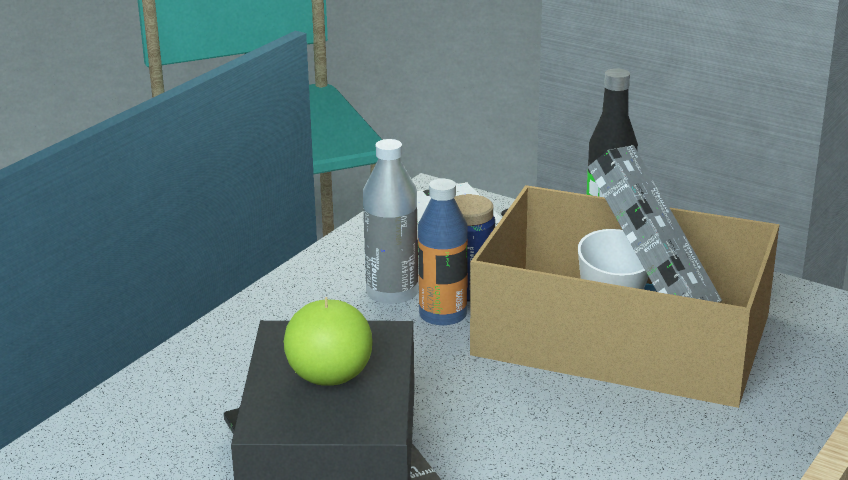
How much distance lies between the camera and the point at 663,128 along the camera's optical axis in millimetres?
2908

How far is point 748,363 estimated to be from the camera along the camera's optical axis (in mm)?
1525

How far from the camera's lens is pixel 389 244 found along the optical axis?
5.450 ft

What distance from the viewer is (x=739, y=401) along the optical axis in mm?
1499

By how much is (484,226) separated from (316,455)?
1.535 ft

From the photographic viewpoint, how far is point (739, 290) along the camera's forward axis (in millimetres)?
1661

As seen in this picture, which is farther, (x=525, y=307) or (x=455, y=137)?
(x=455, y=137)

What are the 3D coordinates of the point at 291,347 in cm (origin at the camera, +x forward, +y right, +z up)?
(131.8, -12.3, -9.9)

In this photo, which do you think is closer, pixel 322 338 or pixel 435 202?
pixel 322 338

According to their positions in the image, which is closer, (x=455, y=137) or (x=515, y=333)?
(x=515, y=333)

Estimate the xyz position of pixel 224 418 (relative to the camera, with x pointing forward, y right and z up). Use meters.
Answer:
(1.462, -0.205, -0.183)

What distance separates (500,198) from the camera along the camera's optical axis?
194.3 centimetres

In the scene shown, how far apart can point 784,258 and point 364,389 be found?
1723 millimetres

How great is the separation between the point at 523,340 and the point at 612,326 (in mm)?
105

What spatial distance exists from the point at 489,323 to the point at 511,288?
2.17 inches

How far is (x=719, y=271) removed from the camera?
1660mm

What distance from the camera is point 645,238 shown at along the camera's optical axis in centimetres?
153.7
